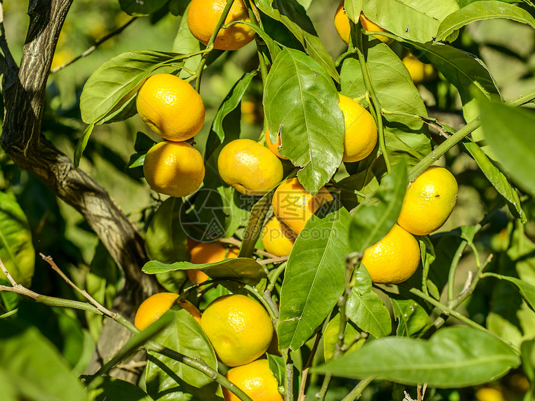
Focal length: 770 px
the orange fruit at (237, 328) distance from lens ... 58.2 centimeters
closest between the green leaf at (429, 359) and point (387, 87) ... The green leaf at (429, 359)
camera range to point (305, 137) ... 55.8 centimeters
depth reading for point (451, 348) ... 40.6 centimeters
